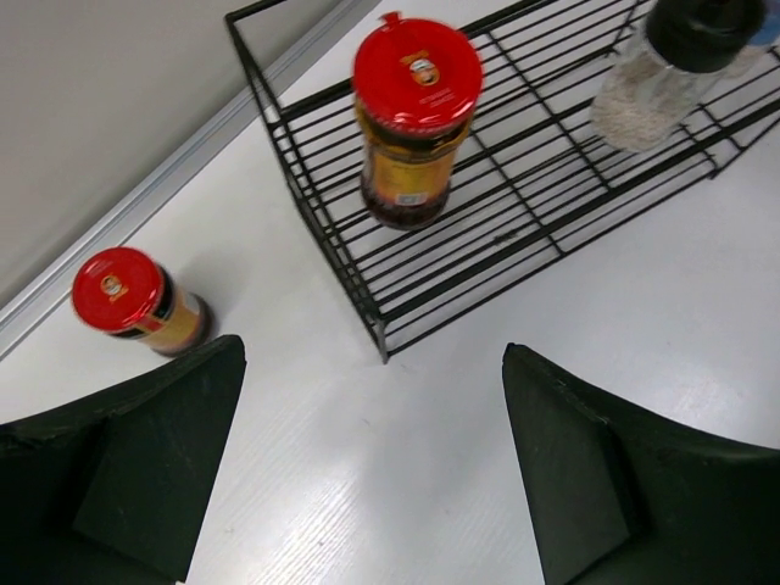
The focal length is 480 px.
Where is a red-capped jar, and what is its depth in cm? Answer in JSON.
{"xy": [418, 67], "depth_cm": 23.6}
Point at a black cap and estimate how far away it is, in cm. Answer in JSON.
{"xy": [700, 35], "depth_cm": 28.1}
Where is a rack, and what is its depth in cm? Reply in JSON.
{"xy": [540, 188], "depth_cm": 52.5}
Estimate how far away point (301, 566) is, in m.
0.415
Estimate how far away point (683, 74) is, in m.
0.305
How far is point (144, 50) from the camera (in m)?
0.438
